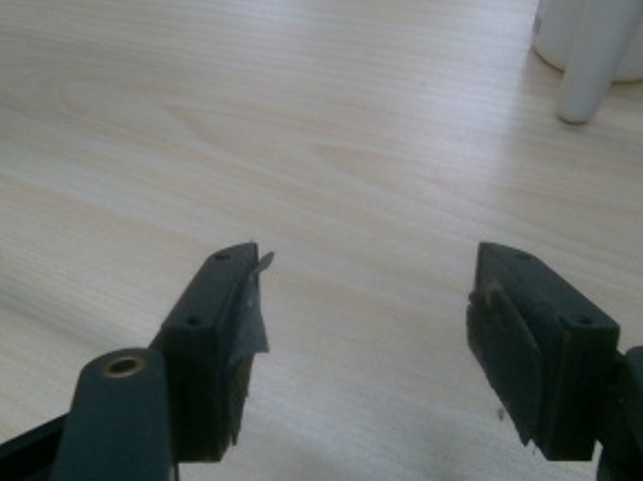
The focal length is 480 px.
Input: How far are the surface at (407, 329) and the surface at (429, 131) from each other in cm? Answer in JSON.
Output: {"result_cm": 10.5}
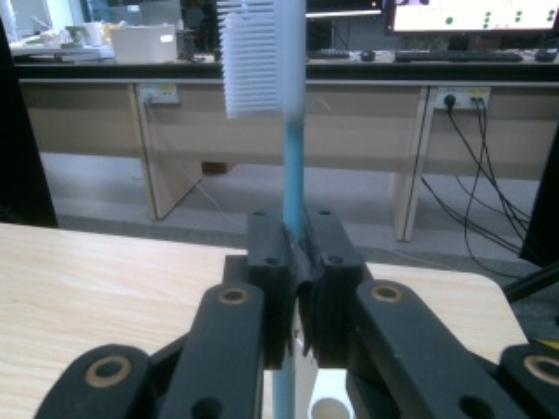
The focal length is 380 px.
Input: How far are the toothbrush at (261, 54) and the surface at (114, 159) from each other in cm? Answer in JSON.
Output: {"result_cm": 268.8}
